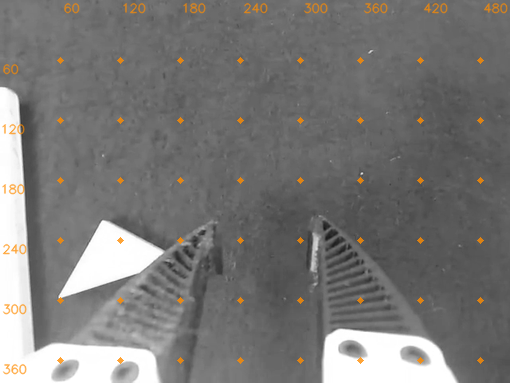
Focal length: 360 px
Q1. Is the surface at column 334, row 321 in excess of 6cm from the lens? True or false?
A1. True.

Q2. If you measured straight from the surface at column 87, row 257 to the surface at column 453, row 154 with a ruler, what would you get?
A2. 17.3cm.

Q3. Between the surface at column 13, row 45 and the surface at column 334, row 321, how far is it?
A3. 18.7cm.

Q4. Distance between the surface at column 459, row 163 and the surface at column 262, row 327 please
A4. 12.1cm.

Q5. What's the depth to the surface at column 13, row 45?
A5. 17.2cm.

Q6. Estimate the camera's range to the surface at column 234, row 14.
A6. 18.1cm.

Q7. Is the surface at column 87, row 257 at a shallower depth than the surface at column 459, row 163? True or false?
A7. True.

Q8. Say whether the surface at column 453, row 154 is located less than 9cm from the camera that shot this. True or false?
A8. False.

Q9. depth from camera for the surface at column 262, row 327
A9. 15.8cm.

